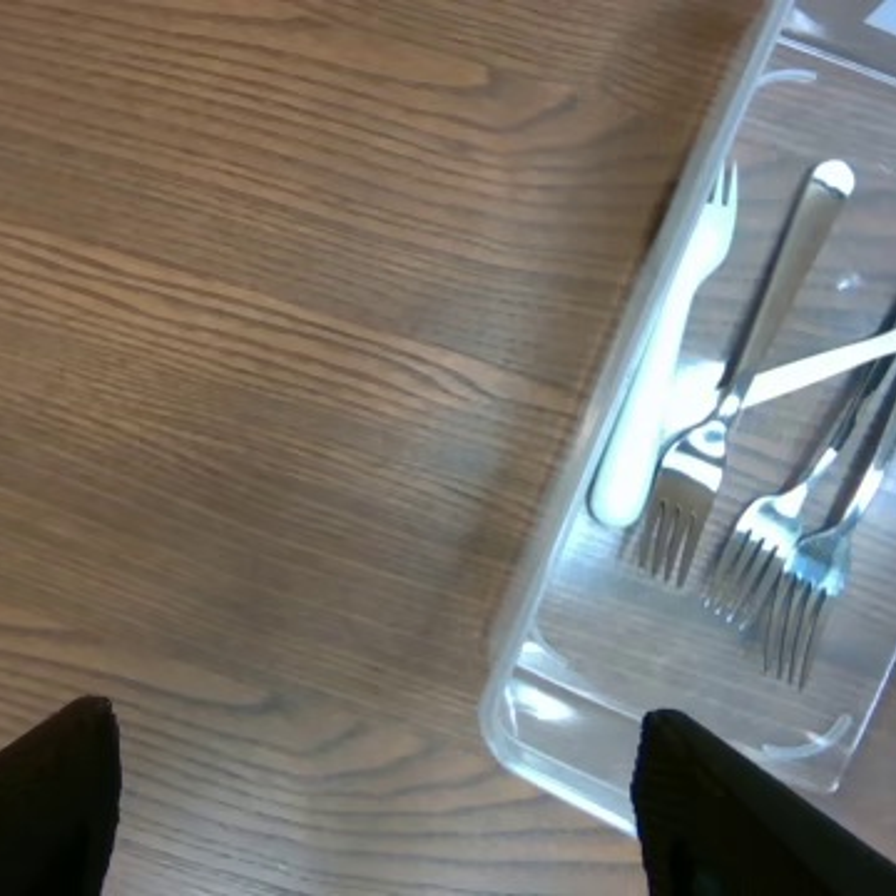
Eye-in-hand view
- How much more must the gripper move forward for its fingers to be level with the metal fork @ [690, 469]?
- Approx. 23.2 centimeters
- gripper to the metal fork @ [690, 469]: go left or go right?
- Right
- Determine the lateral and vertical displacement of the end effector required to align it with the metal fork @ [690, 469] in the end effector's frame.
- Right by 13.1 centimeters; down by 8.5 centimeters
